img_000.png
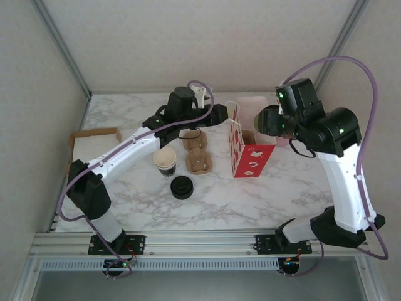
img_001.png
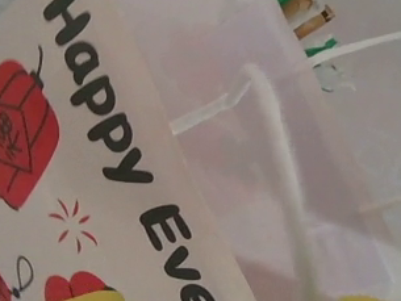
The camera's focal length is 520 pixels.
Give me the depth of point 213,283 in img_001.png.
around 6.4 in

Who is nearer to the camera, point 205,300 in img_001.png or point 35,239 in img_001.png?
point 205,300 in img_001.png

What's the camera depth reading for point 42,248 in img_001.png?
around 8.2 in

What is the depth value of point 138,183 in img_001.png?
around 6.6 in

